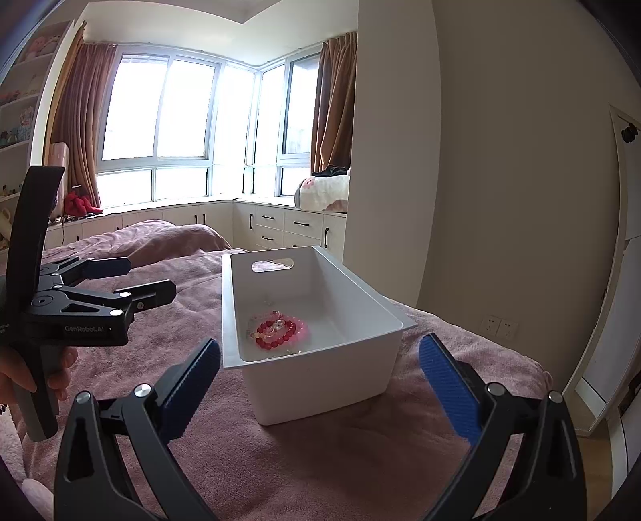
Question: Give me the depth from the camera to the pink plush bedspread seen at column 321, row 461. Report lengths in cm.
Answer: around 17.1cm

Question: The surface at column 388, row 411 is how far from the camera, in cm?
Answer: around 22.7cm

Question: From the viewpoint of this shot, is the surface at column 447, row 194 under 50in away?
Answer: yes

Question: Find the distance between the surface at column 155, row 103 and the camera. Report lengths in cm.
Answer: around 164.6cm

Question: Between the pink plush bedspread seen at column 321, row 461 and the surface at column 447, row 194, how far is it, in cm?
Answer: around 89.4cm

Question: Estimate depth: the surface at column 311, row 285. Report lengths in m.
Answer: around 0.484m

